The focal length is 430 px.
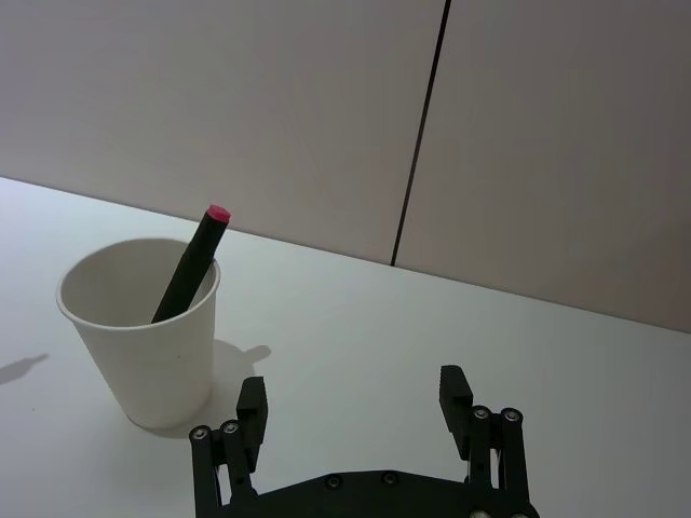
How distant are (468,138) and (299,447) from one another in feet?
0.984

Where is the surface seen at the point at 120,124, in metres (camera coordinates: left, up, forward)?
(0.248, 0.151, 0.471)

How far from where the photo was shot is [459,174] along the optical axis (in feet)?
1.352

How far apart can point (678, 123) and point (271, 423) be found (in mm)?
395

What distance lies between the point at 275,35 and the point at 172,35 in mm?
105

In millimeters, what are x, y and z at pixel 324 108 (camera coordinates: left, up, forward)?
(18, 145, 408)

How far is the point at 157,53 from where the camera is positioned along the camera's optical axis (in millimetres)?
414

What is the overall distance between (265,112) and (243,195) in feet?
0.343

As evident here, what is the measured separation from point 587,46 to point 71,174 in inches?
22.31

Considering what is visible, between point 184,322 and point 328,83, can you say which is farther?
point 328,83

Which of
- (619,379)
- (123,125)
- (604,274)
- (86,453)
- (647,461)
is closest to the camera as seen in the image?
(86,453)

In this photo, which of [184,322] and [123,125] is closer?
[184,322]

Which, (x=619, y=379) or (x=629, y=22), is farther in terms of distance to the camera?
(x=619, y=379)

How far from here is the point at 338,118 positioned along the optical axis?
410 millimetres

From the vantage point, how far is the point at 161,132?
46.5 cm

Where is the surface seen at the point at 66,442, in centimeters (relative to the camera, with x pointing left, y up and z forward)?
(19.3, -12.9, 29.5)

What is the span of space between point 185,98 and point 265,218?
0.499 feet

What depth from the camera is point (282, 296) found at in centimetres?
43.8

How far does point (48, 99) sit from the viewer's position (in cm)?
47.1

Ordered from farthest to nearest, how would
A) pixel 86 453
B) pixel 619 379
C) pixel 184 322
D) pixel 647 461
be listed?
pixel 619 379 → pixel 647 461 → pixel 86 453 → pixel 184 322

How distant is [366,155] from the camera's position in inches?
16.79

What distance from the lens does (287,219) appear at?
0.495 meters

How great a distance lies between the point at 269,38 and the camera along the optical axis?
1.252 feet
